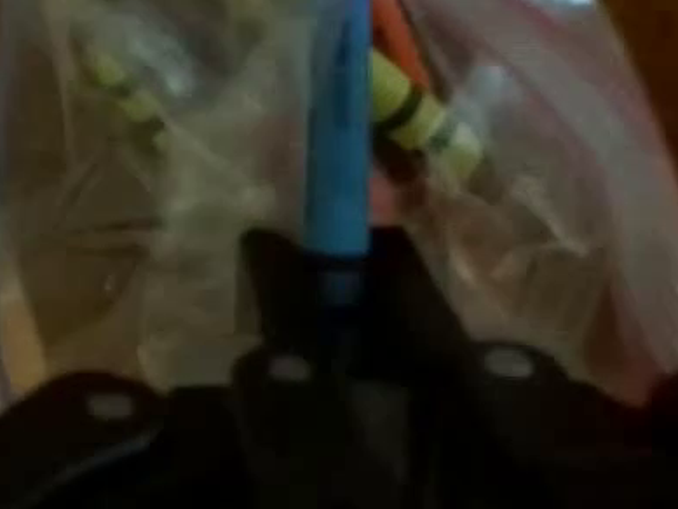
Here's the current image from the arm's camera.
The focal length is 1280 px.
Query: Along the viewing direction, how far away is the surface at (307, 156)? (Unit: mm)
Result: ~162 millimetres
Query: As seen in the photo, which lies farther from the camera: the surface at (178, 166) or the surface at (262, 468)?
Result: the surface at (178, 166)
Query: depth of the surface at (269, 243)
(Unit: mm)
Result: ~163 millimetres
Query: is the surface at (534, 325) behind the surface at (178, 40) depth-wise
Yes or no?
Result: yes
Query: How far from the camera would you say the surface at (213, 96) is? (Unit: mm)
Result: ~164 millimetres
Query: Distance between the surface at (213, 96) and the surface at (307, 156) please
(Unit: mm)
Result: ~14 millimetres
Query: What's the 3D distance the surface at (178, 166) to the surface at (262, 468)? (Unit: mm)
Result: ~70 millimetres
